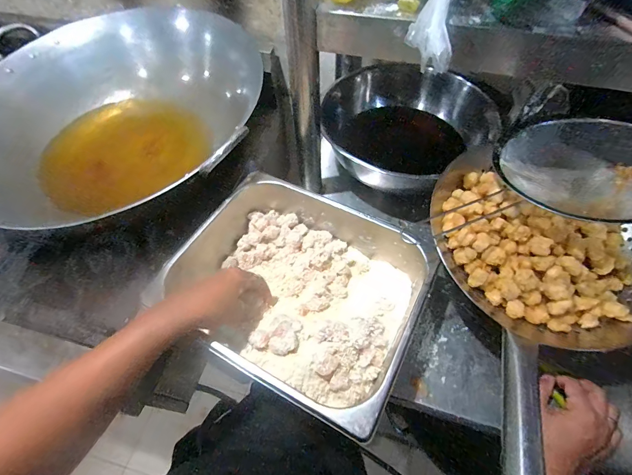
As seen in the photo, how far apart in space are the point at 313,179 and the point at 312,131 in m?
0.11

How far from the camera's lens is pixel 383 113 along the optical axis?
25.98 inches

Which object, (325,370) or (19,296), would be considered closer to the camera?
(325,370)

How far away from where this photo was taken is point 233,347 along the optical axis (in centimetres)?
41.9

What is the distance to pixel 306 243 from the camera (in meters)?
0.53

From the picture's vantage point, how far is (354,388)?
38.5 centimetres

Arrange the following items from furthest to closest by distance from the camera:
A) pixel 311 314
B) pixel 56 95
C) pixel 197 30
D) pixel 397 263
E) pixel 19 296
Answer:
pixel 56 95 → pixel 197 30 → pixel 19 296 → pixel 397 263 → pixel 311 314

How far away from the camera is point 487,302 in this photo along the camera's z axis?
42.0 cm

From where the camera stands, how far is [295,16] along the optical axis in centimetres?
38.1

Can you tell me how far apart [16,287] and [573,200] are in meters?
0.90

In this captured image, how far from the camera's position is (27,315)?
54.5cm

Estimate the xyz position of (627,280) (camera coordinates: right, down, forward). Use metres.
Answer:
(0.391, 0.054, 0.404)

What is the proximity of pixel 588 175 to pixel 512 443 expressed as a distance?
383 millimetres

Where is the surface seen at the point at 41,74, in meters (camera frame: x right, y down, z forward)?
(-0.589, -0.349, 0.698)

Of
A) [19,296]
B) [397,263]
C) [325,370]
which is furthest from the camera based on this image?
[19,296]

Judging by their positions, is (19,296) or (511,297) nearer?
(511,297)

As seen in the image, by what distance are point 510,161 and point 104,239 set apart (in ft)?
2.32

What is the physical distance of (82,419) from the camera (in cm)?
28.7

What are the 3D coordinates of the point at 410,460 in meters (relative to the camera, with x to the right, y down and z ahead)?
(0.267, 0.627, 0.909)

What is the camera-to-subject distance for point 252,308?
425mm

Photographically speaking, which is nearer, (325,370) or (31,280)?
(325,370)

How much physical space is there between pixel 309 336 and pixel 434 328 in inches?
7.66

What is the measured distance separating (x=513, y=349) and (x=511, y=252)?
128mm
